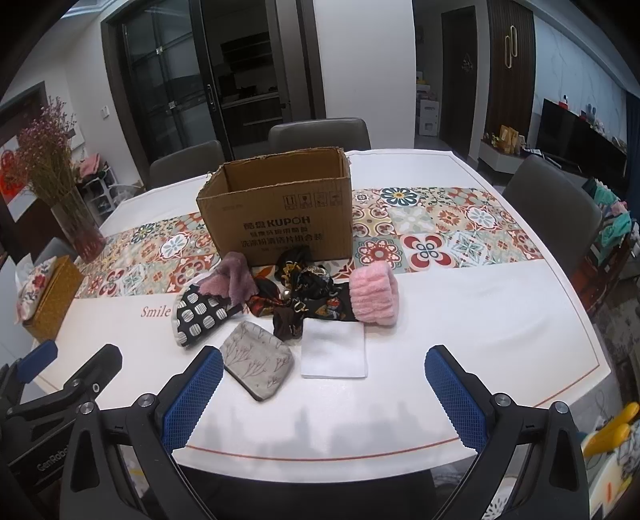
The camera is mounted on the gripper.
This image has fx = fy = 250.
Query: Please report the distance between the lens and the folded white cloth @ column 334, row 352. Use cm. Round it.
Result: 31 centimetres
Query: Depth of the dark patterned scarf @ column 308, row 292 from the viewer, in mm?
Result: 347 millimetres
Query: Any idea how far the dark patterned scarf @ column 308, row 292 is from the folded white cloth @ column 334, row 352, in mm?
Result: 92 millimetres
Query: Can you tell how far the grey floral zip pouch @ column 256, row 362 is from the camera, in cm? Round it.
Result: 30 centimetres
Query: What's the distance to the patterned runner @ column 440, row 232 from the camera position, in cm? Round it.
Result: 46 centimetres
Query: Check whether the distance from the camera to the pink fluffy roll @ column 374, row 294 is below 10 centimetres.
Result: No
